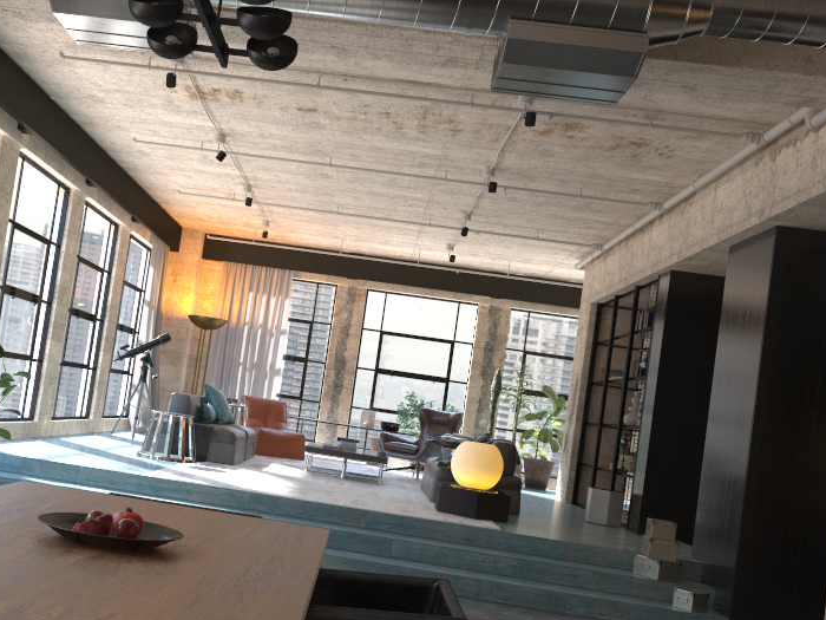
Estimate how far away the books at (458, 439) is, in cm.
1246.6
